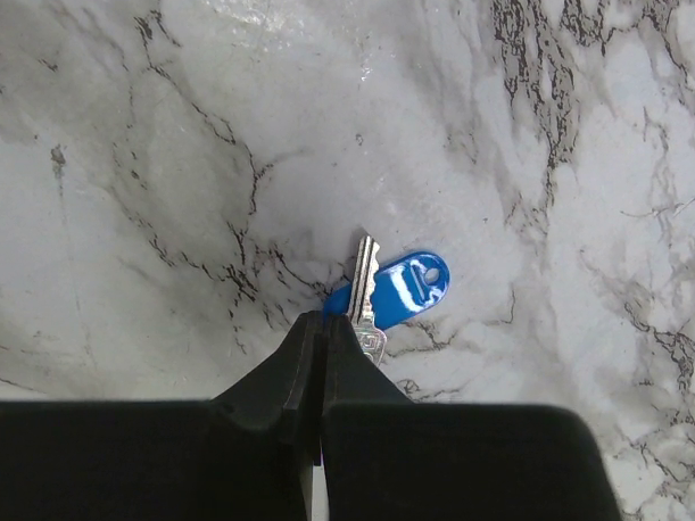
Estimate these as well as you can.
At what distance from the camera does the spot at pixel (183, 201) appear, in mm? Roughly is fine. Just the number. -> 136
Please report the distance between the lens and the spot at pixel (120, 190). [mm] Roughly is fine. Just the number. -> 132
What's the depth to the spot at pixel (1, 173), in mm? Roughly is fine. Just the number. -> 125
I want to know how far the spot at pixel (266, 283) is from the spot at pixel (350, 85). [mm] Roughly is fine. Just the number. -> 68
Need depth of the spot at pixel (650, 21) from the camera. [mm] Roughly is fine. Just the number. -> 141
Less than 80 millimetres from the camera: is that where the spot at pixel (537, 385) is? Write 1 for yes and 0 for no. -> 0
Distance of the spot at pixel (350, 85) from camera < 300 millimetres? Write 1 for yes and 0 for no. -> 1
